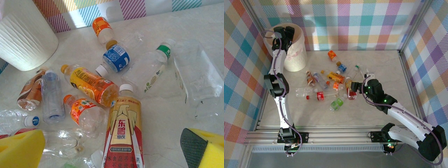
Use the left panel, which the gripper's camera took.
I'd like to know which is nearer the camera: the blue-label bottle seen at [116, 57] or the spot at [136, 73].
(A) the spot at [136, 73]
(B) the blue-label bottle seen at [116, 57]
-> A
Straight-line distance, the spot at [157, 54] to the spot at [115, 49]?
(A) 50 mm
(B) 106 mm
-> B
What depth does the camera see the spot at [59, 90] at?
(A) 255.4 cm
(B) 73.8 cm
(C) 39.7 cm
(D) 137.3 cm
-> C
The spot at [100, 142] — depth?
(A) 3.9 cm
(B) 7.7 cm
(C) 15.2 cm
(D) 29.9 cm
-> D
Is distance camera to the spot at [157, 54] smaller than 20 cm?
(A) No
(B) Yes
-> A
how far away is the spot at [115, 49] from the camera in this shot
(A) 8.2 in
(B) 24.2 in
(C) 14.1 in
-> C
